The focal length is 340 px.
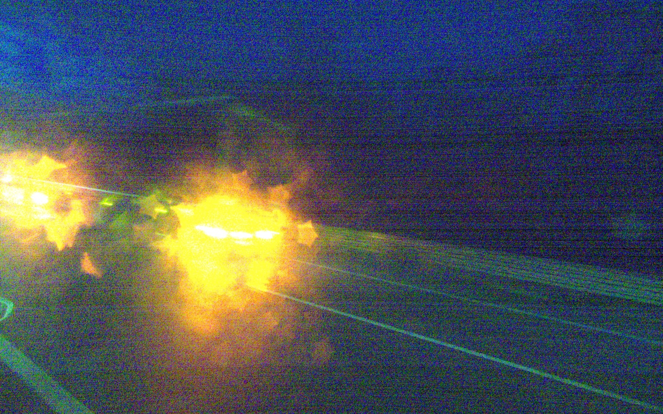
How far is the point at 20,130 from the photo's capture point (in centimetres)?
1524

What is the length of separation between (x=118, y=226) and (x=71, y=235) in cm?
132

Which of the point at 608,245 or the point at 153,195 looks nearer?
the point at 153,195

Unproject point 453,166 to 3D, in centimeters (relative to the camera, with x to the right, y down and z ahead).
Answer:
(797, -318, 2251)

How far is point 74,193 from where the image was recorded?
39.7ft

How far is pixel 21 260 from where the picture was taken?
6083mm

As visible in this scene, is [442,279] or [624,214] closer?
[442,279]

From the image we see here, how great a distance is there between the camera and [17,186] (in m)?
15.0

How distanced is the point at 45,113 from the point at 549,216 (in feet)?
75.2

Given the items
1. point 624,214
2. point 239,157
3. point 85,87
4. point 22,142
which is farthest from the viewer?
point 624,214

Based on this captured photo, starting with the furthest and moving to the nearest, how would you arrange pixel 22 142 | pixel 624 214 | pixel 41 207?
pixel 624 214
pixel 22 142
pixel 41 207

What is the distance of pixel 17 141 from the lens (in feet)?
50.3

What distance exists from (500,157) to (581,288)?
9.65m

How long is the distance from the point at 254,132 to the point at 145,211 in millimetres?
4185

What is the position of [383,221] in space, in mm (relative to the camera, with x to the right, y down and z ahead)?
(3057, 293, 20737)

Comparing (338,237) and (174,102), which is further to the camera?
(338,237)

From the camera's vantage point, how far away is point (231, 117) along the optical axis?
7989 millimetres

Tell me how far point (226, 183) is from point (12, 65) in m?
16.3

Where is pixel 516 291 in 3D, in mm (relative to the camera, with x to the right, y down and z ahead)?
(5685, 2243, 10552)

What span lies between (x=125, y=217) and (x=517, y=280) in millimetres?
12257

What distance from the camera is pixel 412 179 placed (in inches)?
991

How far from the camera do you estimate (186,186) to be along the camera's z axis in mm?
9123

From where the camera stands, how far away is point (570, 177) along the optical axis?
19178mm
